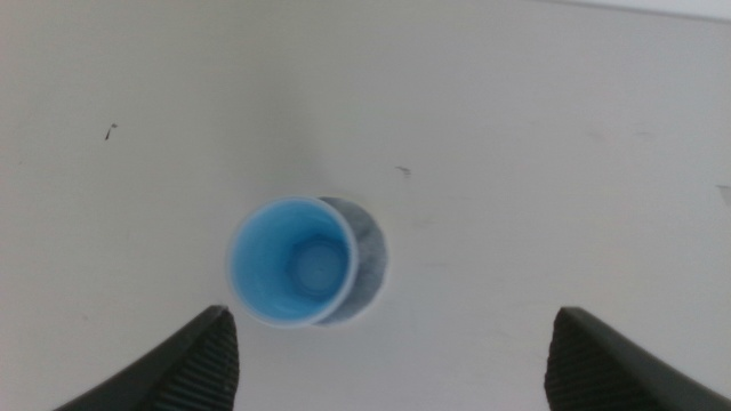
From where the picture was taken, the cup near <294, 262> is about 0.360 m away.
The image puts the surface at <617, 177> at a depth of 0.349 m.
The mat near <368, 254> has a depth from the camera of 0.359 m.
